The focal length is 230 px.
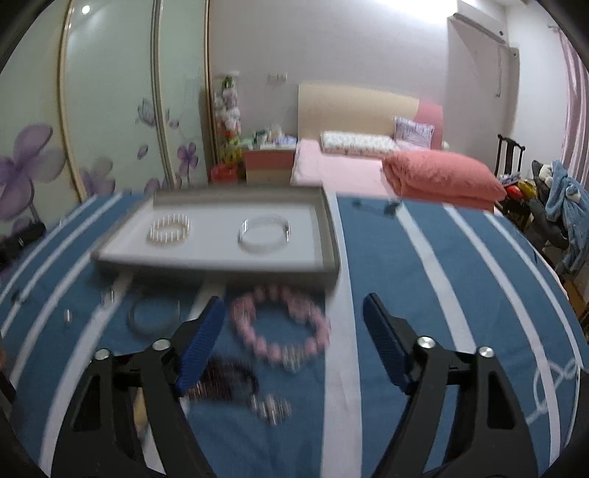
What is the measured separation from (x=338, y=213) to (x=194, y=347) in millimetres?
325

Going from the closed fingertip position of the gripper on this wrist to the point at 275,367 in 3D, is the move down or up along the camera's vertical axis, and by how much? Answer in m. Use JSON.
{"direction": "down", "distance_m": 0.068}

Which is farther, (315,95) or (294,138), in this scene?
(294,138)

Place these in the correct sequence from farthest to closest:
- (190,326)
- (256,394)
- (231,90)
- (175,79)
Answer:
1. (231,90)
2. (175,79)
3. (256,394)
4. (190,326)

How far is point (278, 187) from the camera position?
380 mm

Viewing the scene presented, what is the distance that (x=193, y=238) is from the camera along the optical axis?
305 mm

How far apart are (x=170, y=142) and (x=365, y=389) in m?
1.782

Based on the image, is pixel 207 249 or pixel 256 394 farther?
pixel 207 249

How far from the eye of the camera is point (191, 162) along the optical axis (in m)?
1.758

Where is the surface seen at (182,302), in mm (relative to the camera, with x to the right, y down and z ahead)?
(-118, 67, 213)

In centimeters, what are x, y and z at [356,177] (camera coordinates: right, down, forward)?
(37.5, -37.1, 130.4)

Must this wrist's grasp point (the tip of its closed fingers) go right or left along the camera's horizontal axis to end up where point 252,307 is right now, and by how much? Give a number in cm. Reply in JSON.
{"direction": "left", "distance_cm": 4.0}

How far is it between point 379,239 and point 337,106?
195.1 centimetres

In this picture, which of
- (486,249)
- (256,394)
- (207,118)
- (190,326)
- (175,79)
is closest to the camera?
(190,326)

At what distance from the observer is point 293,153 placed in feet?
5.990

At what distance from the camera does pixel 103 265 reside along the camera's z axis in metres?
0.222

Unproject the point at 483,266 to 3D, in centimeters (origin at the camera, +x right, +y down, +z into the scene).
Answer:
(28.3, 4.1, 25.0)

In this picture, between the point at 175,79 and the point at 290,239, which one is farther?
the point at 175,79

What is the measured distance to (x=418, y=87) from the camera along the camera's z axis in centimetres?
162.4

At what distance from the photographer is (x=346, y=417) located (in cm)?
12.6

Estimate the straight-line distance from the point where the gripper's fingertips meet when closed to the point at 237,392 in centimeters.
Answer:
9.4

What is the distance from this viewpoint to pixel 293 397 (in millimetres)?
141

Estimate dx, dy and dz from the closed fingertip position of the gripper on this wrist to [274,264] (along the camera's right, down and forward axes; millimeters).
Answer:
(-24, -7, 134)

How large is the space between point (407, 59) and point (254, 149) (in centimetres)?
177.5

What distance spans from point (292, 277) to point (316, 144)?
1.894 metres

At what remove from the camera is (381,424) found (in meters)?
0.116

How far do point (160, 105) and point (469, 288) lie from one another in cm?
174.5
